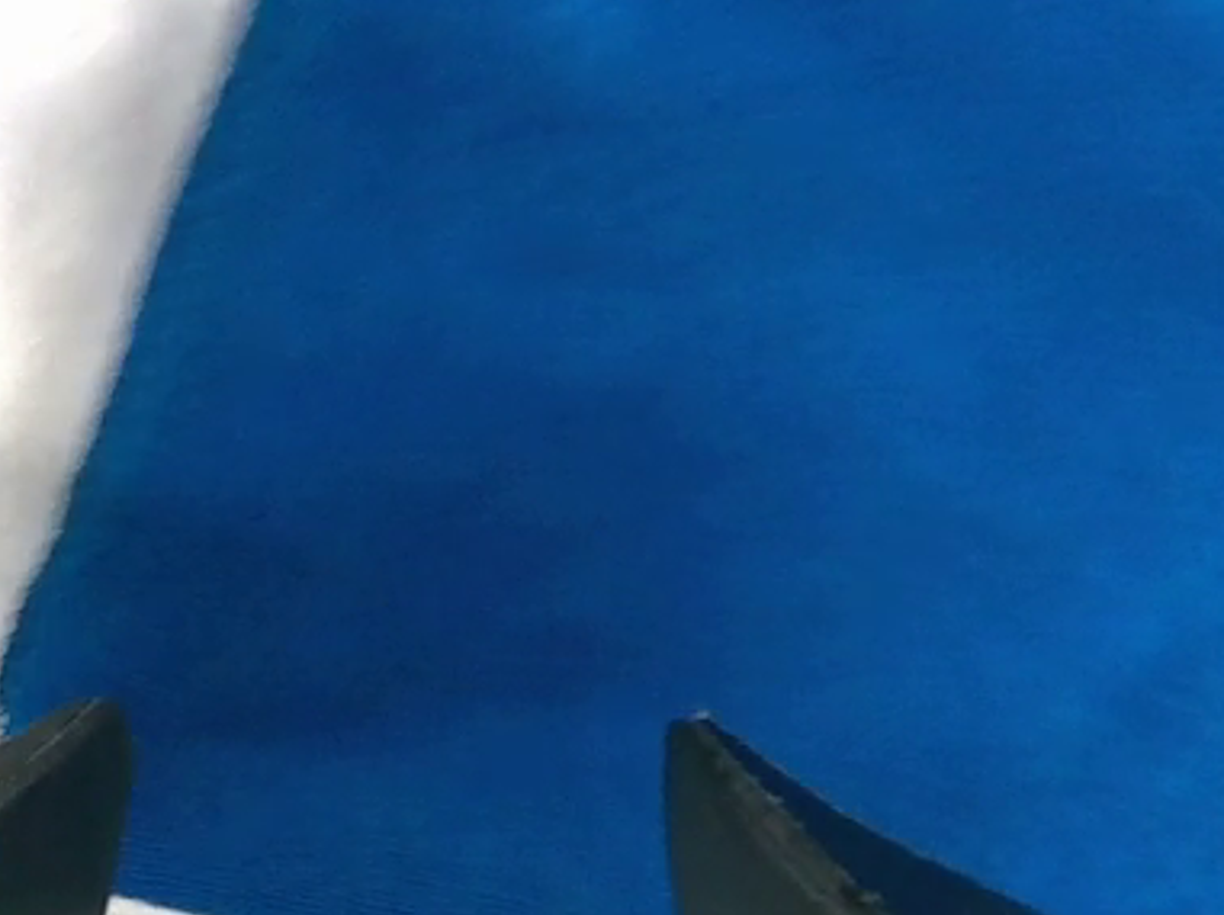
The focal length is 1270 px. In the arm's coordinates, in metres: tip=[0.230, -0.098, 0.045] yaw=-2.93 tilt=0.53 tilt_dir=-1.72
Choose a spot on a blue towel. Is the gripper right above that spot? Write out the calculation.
Blue towel: pixel (779, 274)
Going straight down, the gripper lands at: (357, 634)
Gap right in the image ≈ 0.058 m
Gap up in the image ≈ 0.049 m
Image right, in the arm's axes = (cos(yaw), sin(yaw)) = (cos(-2.93), sin(-2.93)) = (-0.978, -0.210)
Image up, in the arm's axes = (-sin(yaw), cos(yaw)) = (0.210, -0.978)
Move = gap right · image right + gap up · image up = 0.058 · (-0.978, -0.210) + 0.049 · (0.210, -0.978) = (-0.046, -0.060) m
Goal = tip + move = (0.230, -0.098) + (-0.046, -0.060) = (0.184, -0.158) m
Length of the move = √((-0.046)² + (-0.060)²) = 0.076 m
Lined up (within 0.02 m)? 0.076 ≥ 0.02, so no
